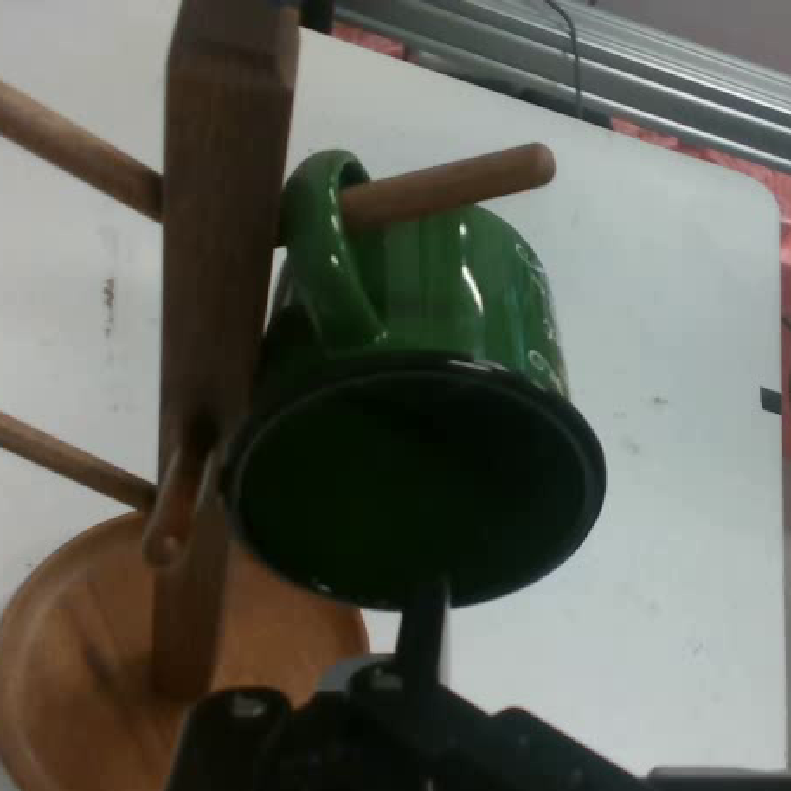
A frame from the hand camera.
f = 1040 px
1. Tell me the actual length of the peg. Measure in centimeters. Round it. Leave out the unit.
5
